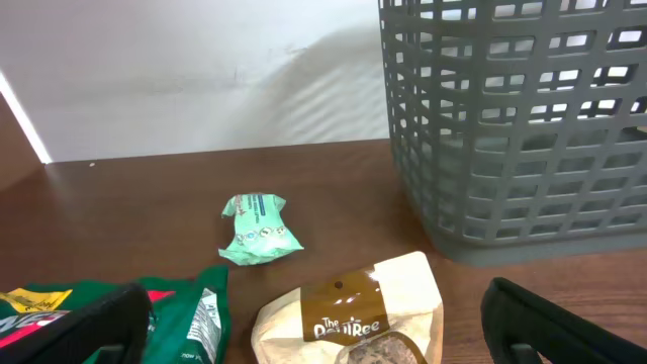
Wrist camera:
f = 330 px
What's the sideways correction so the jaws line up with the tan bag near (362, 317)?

1.2 inches to the right

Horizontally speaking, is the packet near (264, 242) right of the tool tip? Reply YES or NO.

NO

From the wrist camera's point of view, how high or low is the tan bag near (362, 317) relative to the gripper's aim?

5.4 inches down

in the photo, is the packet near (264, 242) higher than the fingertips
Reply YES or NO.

YES

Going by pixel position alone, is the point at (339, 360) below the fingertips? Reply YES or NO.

YES

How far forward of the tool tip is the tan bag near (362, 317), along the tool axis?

4.5 inches

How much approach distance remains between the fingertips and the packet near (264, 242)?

8.0 inches

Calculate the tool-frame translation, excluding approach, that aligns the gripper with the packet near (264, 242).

2.4 inches to the left and 5.1 inches down

